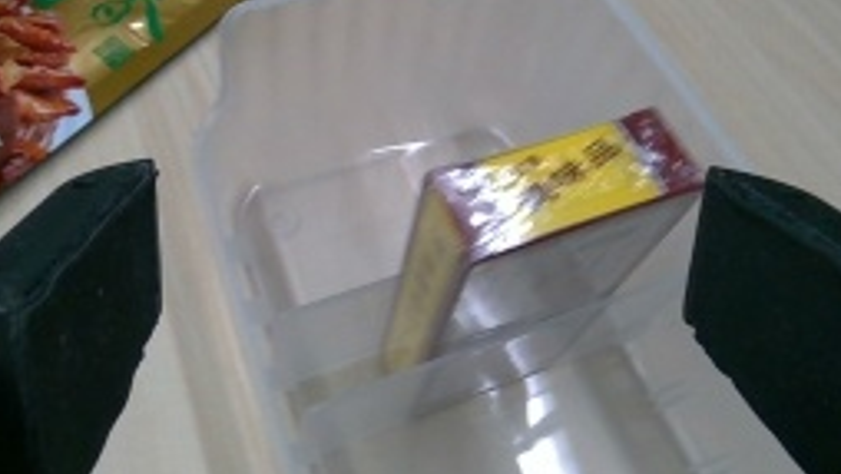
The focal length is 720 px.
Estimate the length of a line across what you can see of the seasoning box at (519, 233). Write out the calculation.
Actual size ≈ 7.6 cm
Edges: (401, 275), (701, 169)
Size in pixels = √((701 - 401)² + (275 - 169)²) = 318 px
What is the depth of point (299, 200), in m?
0.291
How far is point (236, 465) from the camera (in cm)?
23.6
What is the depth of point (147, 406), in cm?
24.3
